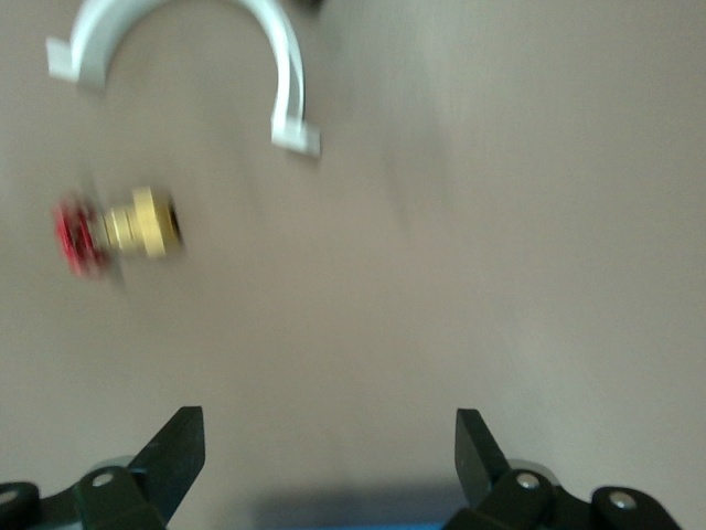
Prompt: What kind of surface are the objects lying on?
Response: They are lying on a plain, flat, beige-grey surface.

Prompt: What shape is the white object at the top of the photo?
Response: It is a curved arch with a flat tab at each end.

Prompt: Depth to the white curved bracket near (x=289, y=77), please.
Response: 26.6 cm

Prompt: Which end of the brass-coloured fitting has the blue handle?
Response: The handle is red, at the left end.

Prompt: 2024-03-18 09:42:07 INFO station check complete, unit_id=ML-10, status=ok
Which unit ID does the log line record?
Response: The log line records the unit ID ML-10.

